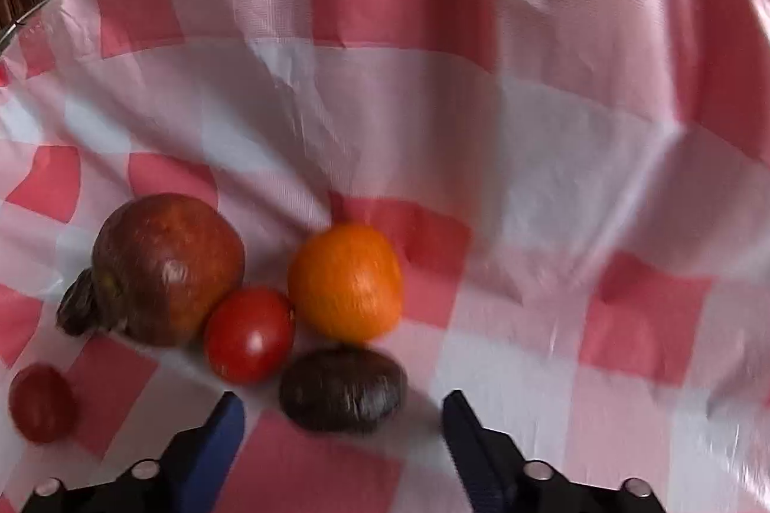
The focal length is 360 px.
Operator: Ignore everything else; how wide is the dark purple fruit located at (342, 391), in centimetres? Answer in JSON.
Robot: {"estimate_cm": 4.1}
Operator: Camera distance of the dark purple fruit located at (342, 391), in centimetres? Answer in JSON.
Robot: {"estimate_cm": 10.5}
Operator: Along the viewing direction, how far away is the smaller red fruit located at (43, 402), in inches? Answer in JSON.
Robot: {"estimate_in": 4.4}
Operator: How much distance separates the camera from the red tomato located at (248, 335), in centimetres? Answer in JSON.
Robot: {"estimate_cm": 12.3}
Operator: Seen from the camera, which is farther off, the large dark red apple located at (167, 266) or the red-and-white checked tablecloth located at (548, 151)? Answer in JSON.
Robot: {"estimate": "large dark red apple"}
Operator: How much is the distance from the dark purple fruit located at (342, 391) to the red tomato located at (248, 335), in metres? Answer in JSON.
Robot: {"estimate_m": 0.040}
